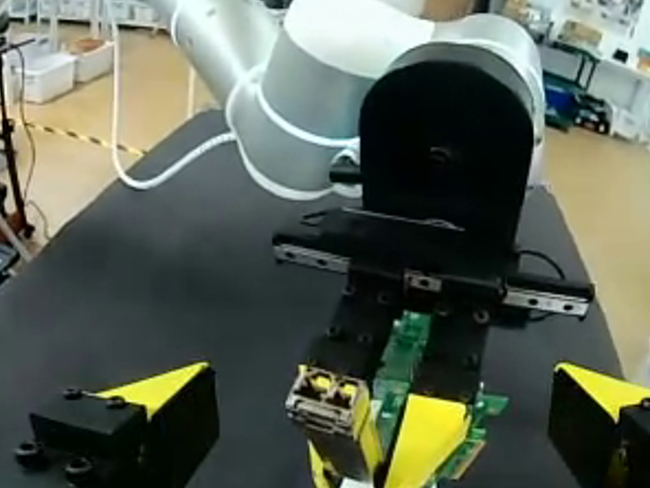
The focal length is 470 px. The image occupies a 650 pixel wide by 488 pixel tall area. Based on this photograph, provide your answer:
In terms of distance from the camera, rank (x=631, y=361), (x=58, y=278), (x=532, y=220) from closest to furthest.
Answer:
(x=58, y=278) → (x=532, y=220) → (x=631, y=361)

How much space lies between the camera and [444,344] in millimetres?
160

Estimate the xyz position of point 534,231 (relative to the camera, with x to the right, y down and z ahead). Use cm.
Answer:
(31.9, -1.6, 66.0)

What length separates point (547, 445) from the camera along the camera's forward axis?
0.35 meters

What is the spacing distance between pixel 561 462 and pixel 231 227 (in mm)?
446

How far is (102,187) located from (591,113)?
385.2cm

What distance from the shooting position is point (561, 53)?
3.54 m

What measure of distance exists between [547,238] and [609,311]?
4.394ft

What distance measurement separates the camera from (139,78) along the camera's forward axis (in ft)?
10.05

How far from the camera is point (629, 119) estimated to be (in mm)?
3603

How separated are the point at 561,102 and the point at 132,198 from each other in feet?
12.76

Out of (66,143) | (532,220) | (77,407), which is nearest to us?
(77,407)

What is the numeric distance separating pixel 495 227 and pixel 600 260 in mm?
2161

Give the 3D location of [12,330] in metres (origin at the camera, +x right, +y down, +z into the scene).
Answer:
(-0.309, 0.089, 0.374)

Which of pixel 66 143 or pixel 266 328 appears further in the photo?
pixel 66 143

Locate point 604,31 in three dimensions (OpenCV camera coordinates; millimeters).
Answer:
(2530, -1956, 3387)

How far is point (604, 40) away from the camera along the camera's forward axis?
3.43m

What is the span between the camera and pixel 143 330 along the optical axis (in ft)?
1.36

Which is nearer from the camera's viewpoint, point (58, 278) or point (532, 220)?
point (58, 278)

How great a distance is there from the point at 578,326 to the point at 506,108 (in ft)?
1.44

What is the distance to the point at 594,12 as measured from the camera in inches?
130.90

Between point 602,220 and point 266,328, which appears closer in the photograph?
point 266,328

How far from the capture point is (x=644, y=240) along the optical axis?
2172mm
